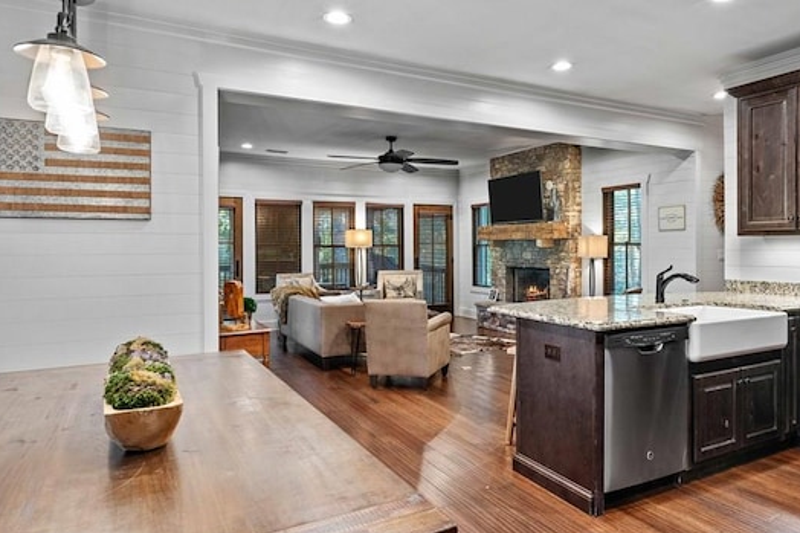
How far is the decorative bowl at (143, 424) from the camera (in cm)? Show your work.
Opposite edges: (103, 413), (182, 413)
True size ≈ 18.4 cm
Size in pixels = 182 − 103 = 79 px
Focal length ≈ 570 px
Depth = focal length × true size / size in pixels = 570 × 18.4 / 79 = 132.8 cm
